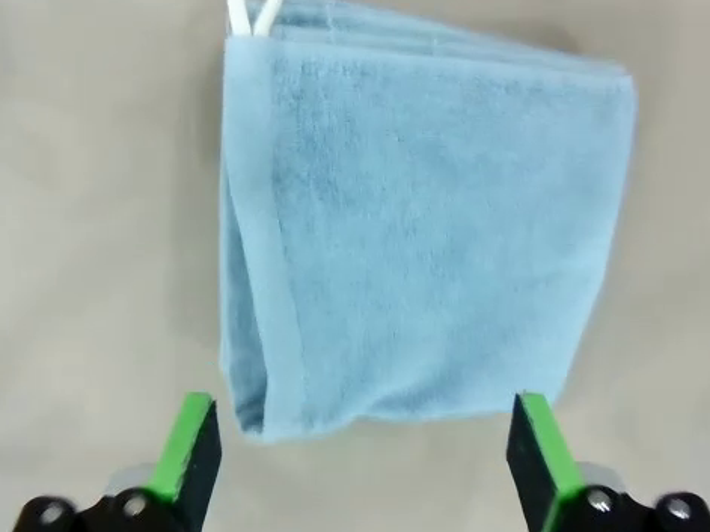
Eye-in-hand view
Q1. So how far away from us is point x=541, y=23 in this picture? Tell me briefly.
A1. Looks like 215 millimeters.

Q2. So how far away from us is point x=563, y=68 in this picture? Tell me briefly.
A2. Roughly 202 millimeters from the viewpoint.

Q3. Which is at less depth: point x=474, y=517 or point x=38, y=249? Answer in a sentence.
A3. The nearer one is point x=38, y=249.

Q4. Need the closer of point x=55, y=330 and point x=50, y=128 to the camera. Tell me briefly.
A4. Going with point x=50, y=128.

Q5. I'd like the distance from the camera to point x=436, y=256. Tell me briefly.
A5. Around 229 millimeters.

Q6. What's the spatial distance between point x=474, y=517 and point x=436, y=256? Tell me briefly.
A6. Approximately 196 millimeters.

